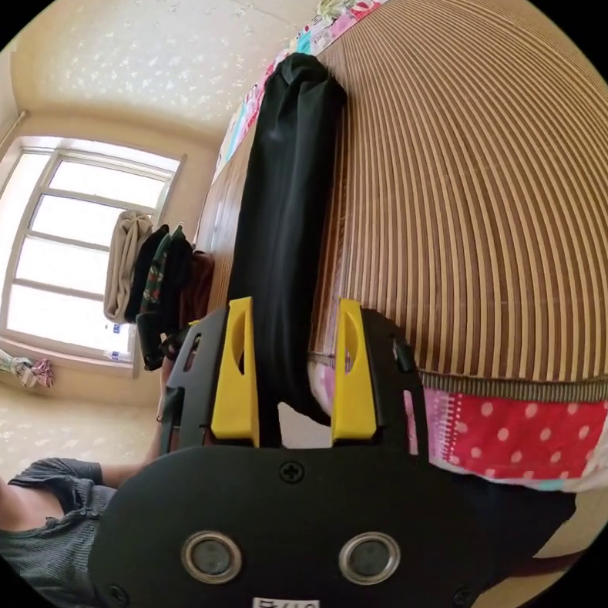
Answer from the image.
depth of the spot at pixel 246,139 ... 722 mm
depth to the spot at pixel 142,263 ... 550 mm
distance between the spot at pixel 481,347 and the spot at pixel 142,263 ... 764 mm
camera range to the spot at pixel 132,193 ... 1468 mm
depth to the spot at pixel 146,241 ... 557 mm
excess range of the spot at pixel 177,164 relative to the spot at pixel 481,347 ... 1451 mm
